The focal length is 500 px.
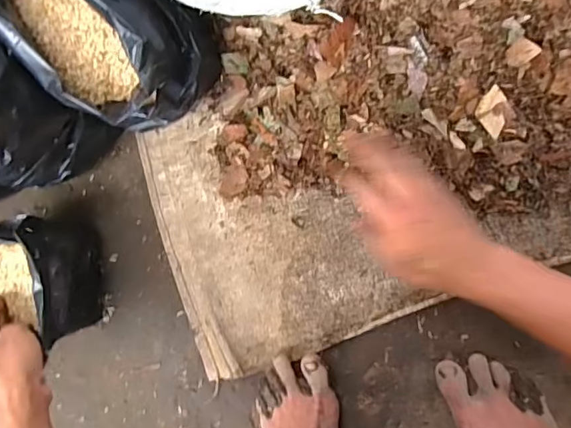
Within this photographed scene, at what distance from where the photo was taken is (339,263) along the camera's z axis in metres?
0.584

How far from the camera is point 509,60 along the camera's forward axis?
1.702 ft

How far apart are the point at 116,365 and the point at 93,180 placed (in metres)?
0.239

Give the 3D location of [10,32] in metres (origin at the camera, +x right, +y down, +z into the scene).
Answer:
(-0.248, -0.163, 0.441)

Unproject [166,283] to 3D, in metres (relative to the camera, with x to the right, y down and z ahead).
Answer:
(-0.149, 0.087, 0.624)

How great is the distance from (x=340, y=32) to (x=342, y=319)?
317 mm

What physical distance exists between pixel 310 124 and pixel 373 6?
0.139 metres

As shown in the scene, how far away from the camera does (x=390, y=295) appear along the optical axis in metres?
0.567

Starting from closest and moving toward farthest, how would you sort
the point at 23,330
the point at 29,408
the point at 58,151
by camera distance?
the point at 29,408 < the point at 23,330 < the point at 58,151

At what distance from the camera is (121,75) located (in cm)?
48.6

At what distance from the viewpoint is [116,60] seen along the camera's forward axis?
48.1 cm

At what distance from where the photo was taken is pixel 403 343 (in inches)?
22.39

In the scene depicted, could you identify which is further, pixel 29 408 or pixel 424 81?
pixel 424 81

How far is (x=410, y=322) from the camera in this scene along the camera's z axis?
56.9cm

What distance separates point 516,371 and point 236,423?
0.319 meters

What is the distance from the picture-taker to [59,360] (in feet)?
2.044

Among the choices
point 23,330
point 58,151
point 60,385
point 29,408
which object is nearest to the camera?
point 29,408

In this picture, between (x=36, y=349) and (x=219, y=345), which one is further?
(x=219, y=345)

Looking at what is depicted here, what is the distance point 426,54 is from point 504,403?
36.7 centimetres

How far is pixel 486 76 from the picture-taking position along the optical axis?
0.520 meters

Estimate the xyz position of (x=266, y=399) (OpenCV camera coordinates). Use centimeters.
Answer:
(-2.2, 20.9, 57.1)

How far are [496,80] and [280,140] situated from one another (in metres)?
0.237

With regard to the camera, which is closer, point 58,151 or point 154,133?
point 58,151
